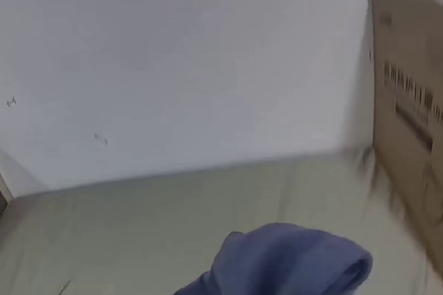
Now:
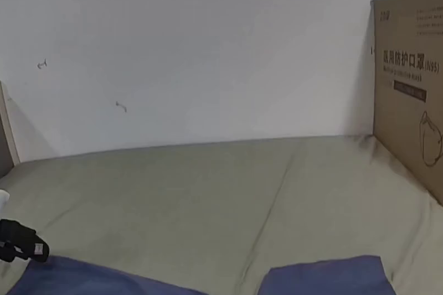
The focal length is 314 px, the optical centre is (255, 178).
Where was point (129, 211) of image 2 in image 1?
[123, 289]
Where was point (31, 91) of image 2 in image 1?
[7, 128]
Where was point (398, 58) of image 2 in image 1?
[401, 80]
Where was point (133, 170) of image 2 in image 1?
[122, 219]
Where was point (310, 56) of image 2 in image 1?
[300, 68]
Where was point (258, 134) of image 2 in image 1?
[249, 154]
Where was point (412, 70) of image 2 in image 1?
[417, 105]
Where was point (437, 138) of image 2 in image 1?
[440, 199]
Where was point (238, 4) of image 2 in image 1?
[211, 15]
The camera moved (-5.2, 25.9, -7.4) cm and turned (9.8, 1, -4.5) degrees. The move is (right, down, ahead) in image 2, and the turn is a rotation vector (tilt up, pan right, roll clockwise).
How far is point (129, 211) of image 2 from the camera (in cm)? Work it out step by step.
In image 1: (123, 289)
Lens distortion: too large to triangulate
Depth by eye ≈ 66.5 cm
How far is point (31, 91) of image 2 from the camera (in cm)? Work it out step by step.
In image 1: (7, 128)
Lens distortion: too large to triangulate
Depth by eye ≈ 105.9 cm
